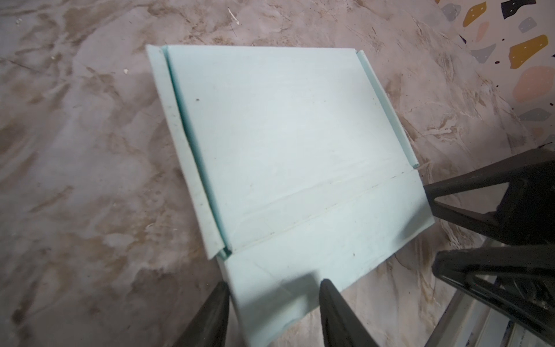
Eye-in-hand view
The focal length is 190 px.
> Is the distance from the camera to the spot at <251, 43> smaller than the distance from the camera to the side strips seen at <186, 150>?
No.
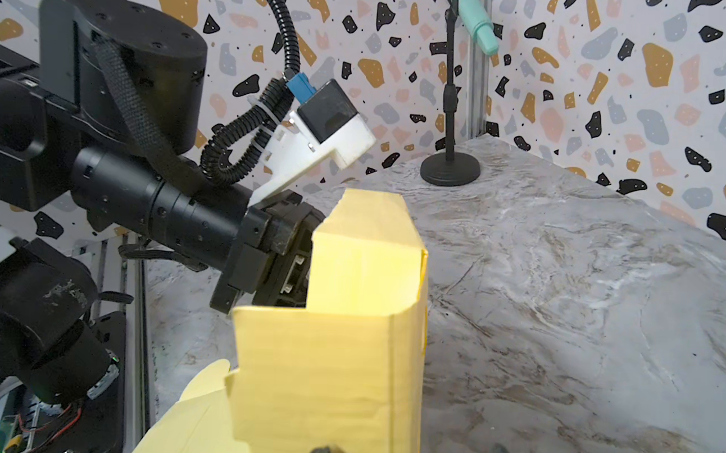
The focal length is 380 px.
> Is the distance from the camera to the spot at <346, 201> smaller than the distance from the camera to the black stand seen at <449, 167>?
Yes.
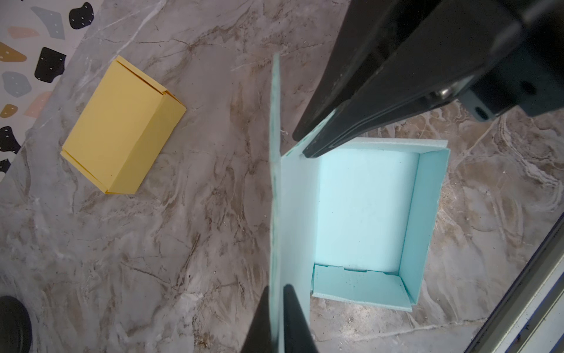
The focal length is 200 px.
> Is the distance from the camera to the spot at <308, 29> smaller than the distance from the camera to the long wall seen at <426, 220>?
No.
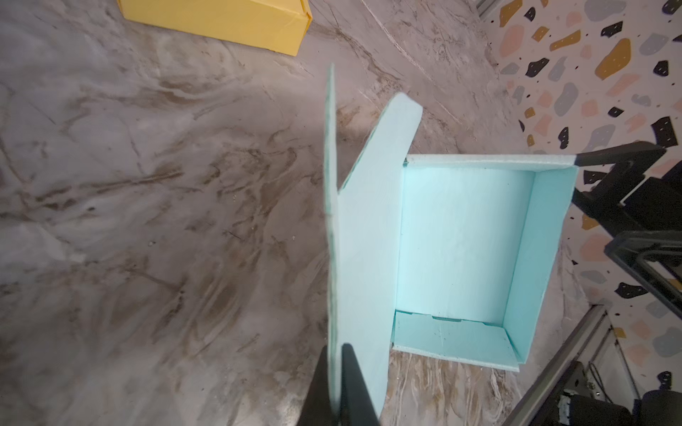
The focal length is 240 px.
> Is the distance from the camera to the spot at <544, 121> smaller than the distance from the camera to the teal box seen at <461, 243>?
No.
